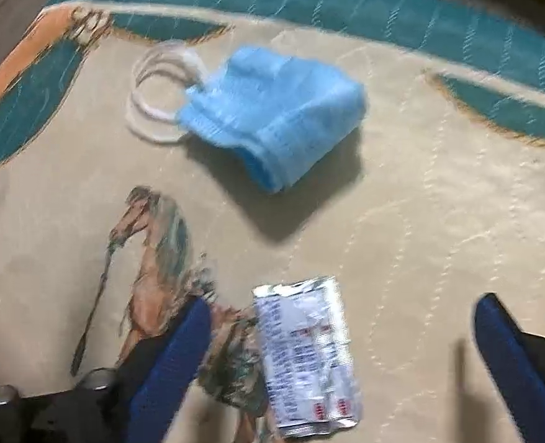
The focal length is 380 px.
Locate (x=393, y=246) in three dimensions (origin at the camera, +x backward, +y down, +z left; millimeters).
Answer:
(-139, 10, -45)

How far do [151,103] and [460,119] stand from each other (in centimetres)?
14.8

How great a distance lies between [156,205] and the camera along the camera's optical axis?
0.169 meters

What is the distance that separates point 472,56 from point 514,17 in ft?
1.400

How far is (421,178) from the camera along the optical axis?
0.142 meters

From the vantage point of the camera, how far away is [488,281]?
0.125m

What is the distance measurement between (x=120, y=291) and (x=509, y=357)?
152 millimetres

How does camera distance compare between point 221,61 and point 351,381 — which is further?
point 221,61

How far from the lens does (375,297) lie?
136mm

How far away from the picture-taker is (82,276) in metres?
0.168

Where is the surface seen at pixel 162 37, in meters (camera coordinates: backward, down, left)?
(-0.191, -0.101, 0.066)

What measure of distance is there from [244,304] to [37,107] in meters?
0.188

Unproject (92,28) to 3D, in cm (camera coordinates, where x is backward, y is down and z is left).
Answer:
(-21.0, -12.3, 12.5)

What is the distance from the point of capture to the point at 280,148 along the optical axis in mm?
123

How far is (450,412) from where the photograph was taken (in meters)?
0.116

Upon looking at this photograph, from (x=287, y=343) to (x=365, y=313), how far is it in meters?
0.031

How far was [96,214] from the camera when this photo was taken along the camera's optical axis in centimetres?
17.5

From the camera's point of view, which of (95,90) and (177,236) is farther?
(95,90)

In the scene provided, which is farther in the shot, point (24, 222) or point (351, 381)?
point (24, 222)

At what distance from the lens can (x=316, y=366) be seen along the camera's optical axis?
12.5 cm

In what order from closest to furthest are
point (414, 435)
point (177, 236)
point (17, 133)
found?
point (414, 435) → point (177, 236) → point (17, 133)

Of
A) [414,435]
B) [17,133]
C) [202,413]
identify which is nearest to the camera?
[414,435]

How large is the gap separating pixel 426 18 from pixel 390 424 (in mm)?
178
